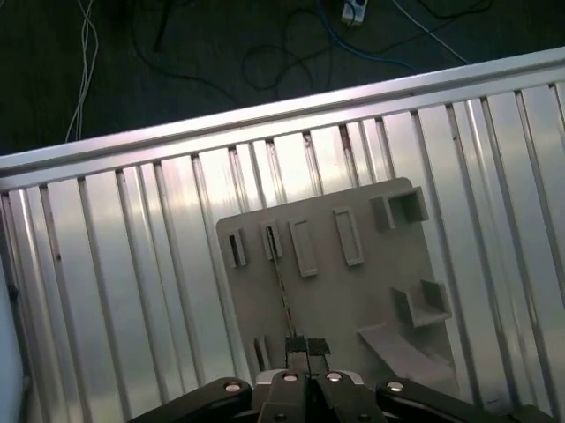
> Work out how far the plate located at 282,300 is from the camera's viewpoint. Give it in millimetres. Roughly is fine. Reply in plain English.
Depth: 352 mm.
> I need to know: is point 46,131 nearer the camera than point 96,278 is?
No
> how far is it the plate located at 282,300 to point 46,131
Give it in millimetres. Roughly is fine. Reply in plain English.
The distance is about 1192 mm.
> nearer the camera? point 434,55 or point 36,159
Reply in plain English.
Looks like point 36,159.
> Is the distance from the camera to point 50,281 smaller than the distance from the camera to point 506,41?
Yes
